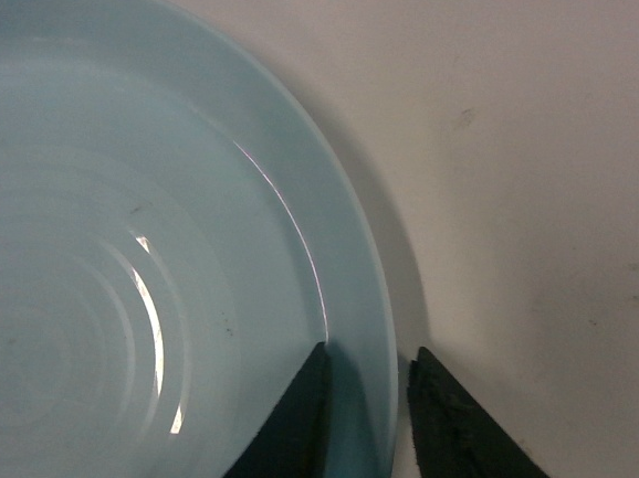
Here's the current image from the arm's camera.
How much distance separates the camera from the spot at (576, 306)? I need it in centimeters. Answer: 10.3
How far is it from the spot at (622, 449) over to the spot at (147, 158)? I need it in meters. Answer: 0.131
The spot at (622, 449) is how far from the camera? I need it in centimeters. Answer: 9.8
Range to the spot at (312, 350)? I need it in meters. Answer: 0.097
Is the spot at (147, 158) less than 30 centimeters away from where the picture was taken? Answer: Yes.
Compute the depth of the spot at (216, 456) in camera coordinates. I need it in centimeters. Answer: 9.8
